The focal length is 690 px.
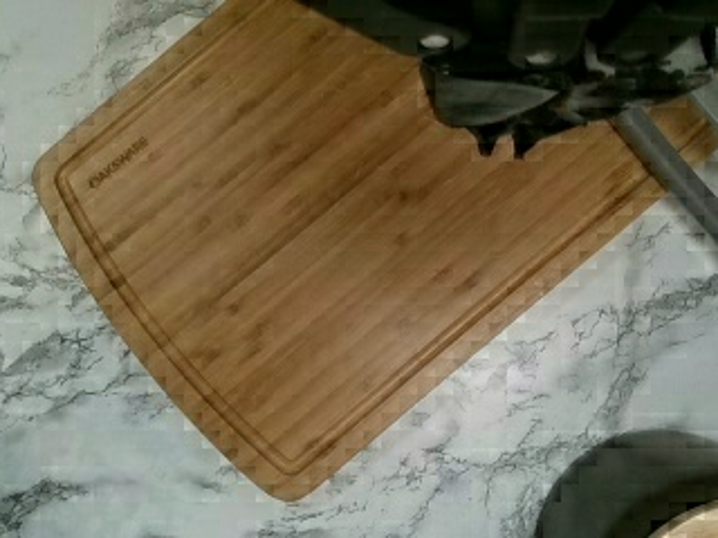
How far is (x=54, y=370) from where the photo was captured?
473mm

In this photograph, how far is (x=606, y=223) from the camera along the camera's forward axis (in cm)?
43.9

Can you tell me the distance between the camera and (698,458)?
37.5cm

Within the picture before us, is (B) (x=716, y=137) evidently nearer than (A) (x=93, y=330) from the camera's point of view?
Yes

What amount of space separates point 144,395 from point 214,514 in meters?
0.090

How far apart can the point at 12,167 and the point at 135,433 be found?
0.204 metres

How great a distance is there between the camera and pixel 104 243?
475mm

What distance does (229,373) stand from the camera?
1.501 ft

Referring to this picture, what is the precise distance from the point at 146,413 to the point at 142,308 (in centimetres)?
7.0

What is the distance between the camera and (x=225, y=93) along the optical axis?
47.5 cm

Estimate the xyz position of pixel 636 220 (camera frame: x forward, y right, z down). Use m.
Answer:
(0.457, 0.185, -0.032)

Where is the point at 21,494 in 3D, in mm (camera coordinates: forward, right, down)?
(468, -223, 149)

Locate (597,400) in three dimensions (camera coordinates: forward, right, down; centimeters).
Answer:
(44.8, 15.6, 8.6)

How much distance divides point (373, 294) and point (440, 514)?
150 millimetres

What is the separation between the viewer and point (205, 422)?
458 mm

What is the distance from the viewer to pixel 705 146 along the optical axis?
438mm

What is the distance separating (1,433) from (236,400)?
0.529 feet

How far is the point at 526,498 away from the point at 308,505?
14.2cm

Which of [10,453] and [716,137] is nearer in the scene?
[716,137]

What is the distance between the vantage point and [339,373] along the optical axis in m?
0.451
